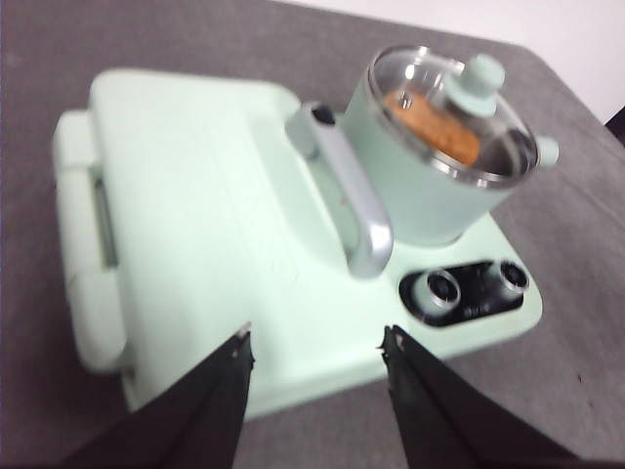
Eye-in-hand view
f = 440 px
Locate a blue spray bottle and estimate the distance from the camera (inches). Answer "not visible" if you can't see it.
not visible
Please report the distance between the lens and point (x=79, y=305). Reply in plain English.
It's 9.0in away.
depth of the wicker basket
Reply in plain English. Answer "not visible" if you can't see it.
not visible
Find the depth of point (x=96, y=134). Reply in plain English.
11.3in.
